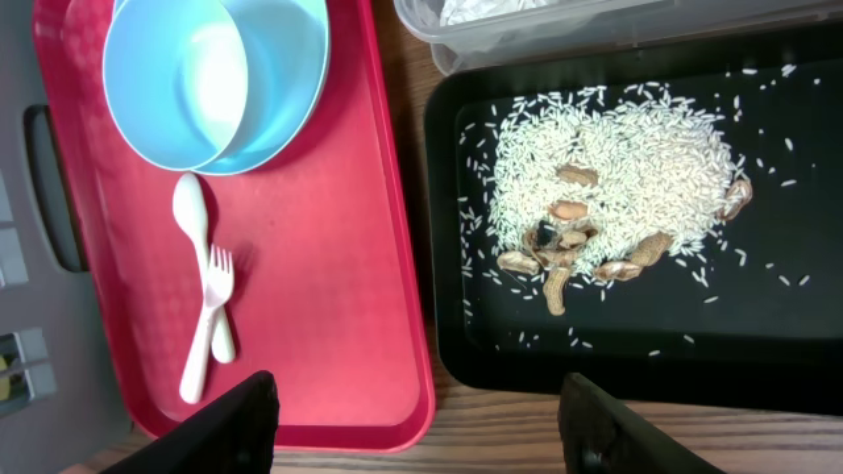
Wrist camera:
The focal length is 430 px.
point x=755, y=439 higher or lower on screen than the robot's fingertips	Lower.
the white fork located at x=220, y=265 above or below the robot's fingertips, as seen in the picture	Above.
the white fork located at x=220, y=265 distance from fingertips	11.3 in.
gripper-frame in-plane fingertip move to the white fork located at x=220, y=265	6.2 in to the left and 3.5 in down.
